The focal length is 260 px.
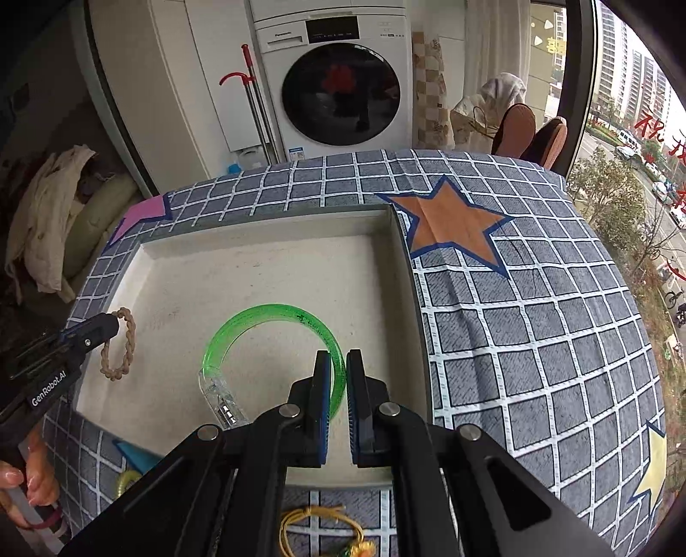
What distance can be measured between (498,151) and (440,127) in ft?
1.95

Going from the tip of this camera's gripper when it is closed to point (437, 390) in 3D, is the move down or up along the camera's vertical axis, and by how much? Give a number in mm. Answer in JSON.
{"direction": "down", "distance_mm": 29}

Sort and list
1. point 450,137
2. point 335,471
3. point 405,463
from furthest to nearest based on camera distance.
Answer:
point 450,137, point 335,471, point 405,463

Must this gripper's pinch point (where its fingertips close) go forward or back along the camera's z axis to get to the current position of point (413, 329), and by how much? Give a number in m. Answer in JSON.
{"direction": "forward", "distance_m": 0.030}

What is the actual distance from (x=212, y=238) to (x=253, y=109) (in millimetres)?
802

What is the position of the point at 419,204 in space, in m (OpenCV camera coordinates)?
(0.091, -0.097, 0.267)

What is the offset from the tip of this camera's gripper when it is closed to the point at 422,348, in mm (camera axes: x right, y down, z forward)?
(49, -4, 16)

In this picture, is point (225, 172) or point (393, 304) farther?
point (225, 172)

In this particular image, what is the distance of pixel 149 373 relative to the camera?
0.599 feet

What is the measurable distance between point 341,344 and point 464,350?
0.09 metres

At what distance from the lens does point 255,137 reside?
3.385 feet

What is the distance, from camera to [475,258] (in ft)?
0.71

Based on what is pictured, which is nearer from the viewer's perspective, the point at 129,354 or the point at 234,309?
the point at 129,354

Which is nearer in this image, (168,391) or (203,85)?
(168,391)

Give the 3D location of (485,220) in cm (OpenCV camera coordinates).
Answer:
(16.2, -7.9, 24.5)

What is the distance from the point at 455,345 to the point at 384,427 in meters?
0.13

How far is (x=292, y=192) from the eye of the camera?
30.7 centimetres

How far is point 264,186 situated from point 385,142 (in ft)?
3.21

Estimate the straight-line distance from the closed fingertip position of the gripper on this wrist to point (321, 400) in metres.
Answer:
0.05

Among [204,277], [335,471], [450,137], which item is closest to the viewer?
[335,471]

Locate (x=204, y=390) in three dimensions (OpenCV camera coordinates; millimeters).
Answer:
(-68, 51, 119)

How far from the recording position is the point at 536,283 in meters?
0.19

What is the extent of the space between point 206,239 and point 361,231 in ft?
0.53

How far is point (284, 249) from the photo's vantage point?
0.25 m

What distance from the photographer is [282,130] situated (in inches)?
39.31

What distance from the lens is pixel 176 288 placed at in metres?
0.24

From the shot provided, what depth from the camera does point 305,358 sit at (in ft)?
0.59
